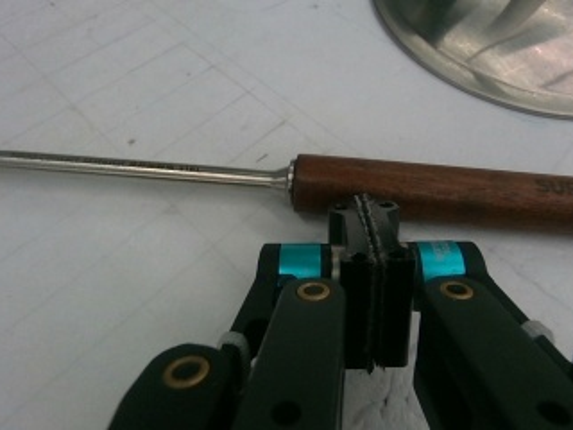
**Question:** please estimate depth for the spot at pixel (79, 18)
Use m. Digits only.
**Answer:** 0.165

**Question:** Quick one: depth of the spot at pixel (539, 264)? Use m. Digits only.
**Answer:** 0.105

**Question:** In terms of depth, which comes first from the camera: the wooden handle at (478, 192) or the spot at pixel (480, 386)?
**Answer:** spot at pixel (480, 386)

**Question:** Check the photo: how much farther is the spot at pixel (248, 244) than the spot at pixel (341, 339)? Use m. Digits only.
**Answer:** 0.057

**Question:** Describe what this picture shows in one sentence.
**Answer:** A black robot gripper with teal bands is in front of a metal rod with a brown wooden handle on a white surface, with part of a round, shiny metal object at the top right.

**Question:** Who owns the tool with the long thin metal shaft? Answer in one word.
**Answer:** Unknown

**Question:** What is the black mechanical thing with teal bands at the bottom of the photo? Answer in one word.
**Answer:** Gripper

